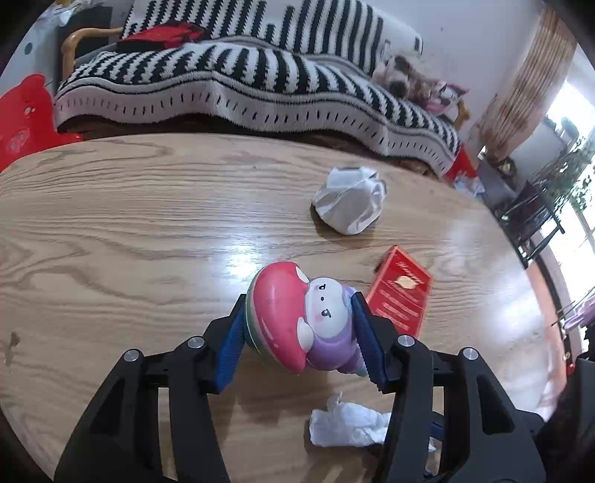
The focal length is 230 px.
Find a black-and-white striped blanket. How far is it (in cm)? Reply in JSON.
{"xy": [260, 74], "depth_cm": 50.8}
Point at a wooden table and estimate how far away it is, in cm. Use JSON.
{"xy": [130, 223], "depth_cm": 16.0}
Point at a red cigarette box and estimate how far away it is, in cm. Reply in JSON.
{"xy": [402, 294], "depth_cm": 17.1}
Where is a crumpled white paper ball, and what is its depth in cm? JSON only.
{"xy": [350, 201], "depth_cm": 20.1}
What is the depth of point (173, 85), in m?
0.446
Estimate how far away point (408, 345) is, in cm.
6.9
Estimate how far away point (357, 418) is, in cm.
11.6
